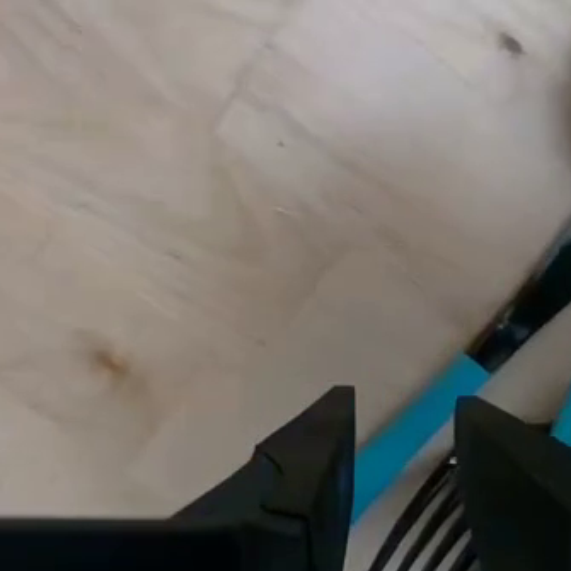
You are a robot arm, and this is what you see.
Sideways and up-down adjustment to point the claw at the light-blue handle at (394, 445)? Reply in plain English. Needs 0 mm left and 33 mm down to point at the light-blue handle at (394, 445).
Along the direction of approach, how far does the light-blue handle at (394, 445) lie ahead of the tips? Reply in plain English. 35 mm.
